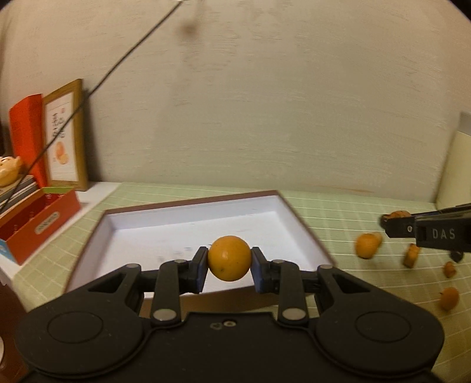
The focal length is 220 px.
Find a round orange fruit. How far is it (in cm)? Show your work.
Location: (229, 255)
Opposite edges: (229, 235), (229, 281)
Size in the image = 281 - 235 = 46 px
True size: about 3.0 cm
Distance from the camera = focal length * true size / size in the image = 220 * 3.0 / 46 = 14.3 cm
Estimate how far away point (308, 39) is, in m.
0.355
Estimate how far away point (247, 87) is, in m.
0.439
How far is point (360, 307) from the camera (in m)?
0.057
